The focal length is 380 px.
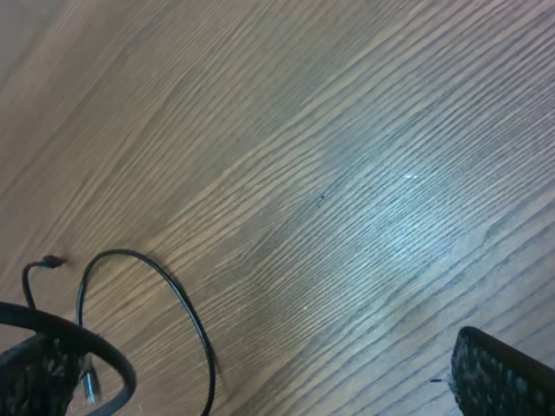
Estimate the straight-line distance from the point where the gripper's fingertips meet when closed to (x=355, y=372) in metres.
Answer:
0.204

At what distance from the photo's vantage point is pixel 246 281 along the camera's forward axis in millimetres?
321

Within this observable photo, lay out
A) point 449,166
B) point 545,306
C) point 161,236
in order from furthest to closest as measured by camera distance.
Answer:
point 161,236 → point 449,166 → point 545,306

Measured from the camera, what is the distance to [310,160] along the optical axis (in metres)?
0.310

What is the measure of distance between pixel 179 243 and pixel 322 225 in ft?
0.470

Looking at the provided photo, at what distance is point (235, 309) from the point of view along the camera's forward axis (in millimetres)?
321

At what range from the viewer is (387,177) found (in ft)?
0.921

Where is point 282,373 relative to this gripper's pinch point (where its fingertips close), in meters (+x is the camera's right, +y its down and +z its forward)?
(0.005, 0.096, 0.200)

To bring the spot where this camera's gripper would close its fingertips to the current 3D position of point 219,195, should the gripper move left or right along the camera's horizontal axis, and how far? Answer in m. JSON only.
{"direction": "left", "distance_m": 0.052}

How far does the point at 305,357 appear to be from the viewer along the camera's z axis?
0.948ft

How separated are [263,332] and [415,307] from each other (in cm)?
12.2

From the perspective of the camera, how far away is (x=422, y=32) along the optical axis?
285mm

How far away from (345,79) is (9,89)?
506 millimetres

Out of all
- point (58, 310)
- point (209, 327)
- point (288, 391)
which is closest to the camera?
point (288, 391)

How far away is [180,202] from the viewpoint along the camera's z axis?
365 millimetres

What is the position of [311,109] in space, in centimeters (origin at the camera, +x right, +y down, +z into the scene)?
(2.9, -8.4, 31.7)

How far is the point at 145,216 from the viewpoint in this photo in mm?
383

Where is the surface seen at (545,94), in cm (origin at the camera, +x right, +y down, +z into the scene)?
(17.4, -7.4, 24.4)

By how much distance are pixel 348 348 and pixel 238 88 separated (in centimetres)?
24.7

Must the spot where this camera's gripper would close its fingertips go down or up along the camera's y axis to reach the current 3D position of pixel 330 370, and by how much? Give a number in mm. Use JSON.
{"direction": "down", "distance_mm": 87}

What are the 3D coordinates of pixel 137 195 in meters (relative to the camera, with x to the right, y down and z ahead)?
(-0.148, -0.013, 0.392)

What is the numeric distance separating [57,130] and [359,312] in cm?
43.0

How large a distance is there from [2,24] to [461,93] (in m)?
0.575

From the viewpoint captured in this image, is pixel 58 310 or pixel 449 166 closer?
pixel 449 166

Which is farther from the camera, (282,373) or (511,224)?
(282,373)

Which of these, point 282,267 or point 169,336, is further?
point 169,336

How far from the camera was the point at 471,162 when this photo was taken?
0.844 feet
